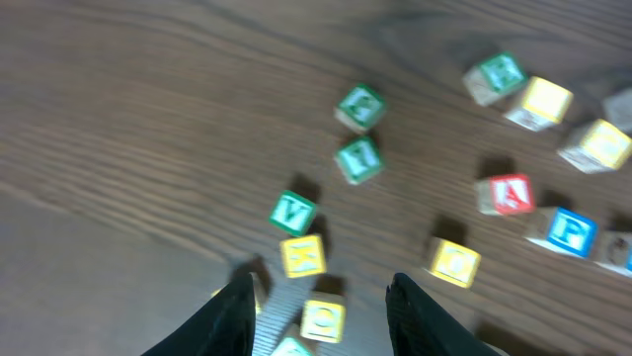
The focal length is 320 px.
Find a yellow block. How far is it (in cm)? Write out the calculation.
Pixel: (455, 263)
Edge pixels: (434, 256), (475, 271)
Size in the image = √((475 − 434)² + (271 − 256)²) = 44 px
True size ≈ 3.4 cm
Depth = focal length × true size ÷ size in the image = 320 × 3.4 ÷ 44 = 24.7 cm
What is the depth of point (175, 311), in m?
0.292
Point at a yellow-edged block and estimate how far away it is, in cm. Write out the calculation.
Pixel: (301, 250)
Edge pixels: (282, 260), (323, 253)
Size in the image = √((323 − 282)² + (260 − 253)²) = 42 px
True size ≈ 3.4 cm
Depth = focal length × true size ÷ size in the image = 320 × 3.4 ÷ 42 = 25.9 cm
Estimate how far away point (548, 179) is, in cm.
28.6
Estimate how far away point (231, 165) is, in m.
0.303
